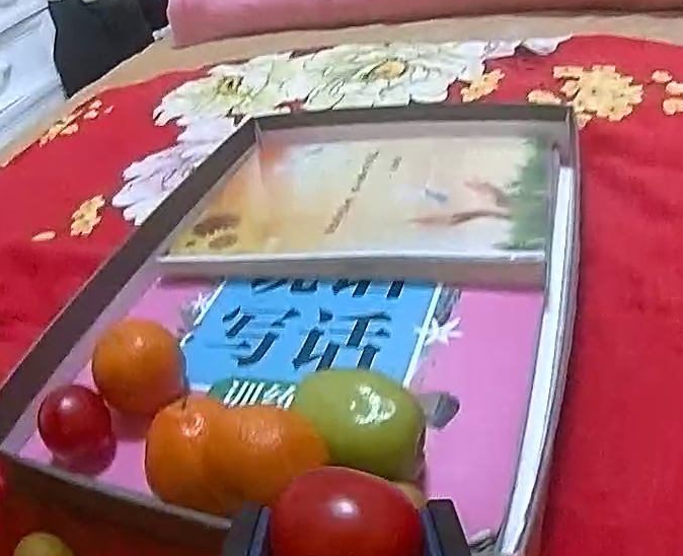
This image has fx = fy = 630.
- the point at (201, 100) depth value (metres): 0.56
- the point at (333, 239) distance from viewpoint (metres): 0.31
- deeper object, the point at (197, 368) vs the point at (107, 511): point at (197, 368)
